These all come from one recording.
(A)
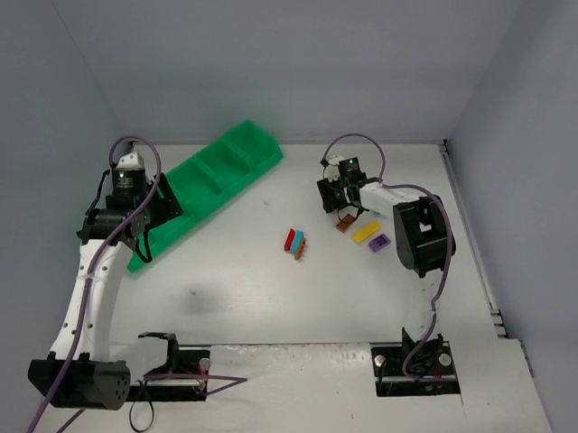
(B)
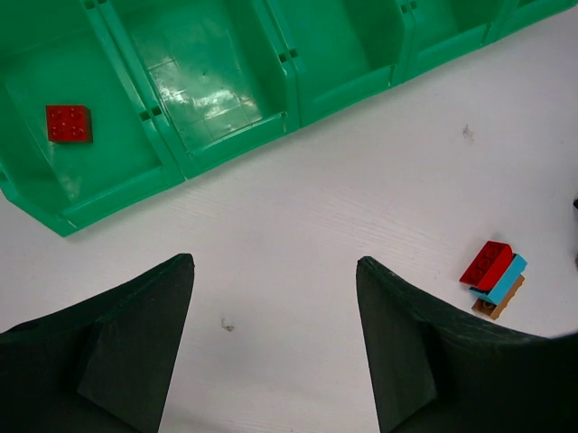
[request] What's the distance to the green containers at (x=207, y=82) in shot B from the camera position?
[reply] 350 mm.
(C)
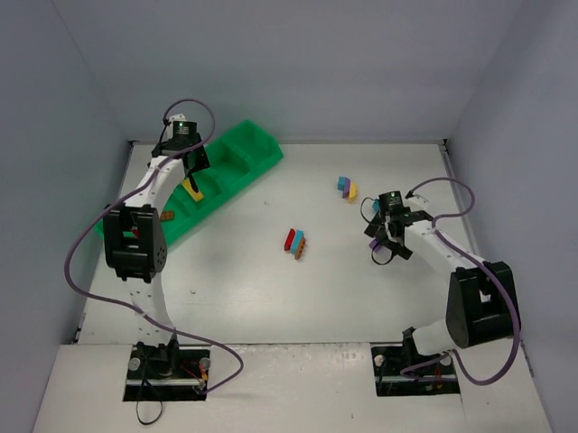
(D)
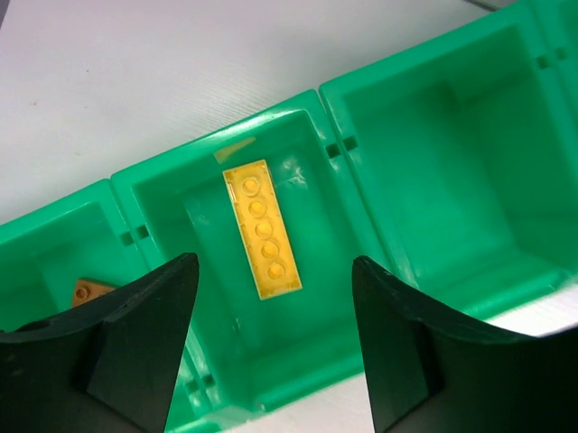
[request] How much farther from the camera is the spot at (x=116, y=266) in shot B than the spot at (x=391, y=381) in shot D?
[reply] 258 mm.
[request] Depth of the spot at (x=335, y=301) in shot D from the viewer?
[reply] 266 mm.
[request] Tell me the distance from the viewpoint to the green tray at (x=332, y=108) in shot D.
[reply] 182 mm.
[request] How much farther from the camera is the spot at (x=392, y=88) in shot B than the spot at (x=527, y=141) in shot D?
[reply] 187 mm.
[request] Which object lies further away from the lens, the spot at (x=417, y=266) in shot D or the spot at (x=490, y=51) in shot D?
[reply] The spot at (x=417, y=266) in shot D.
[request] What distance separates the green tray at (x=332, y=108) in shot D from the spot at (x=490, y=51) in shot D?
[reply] 100 mm.
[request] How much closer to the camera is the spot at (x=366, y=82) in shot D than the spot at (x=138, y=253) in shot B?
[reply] 172 mm.
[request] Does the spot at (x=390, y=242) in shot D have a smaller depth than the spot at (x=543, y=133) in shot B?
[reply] Yes.
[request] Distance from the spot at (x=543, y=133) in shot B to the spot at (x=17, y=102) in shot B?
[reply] 581 mm.
